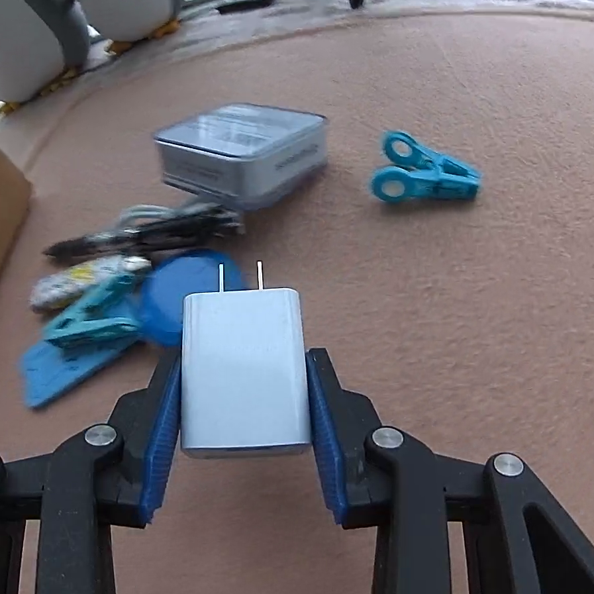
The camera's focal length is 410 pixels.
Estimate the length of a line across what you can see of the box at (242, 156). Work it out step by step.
Actual size: about 8.4 cm
Endpoints: (160, 155), (326, 158)
Apparent size = sqrt((326 - 160)^2 + (158 - 155)^2) = 166 px
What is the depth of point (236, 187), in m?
0.173
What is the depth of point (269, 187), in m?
0.180
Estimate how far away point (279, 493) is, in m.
0.128
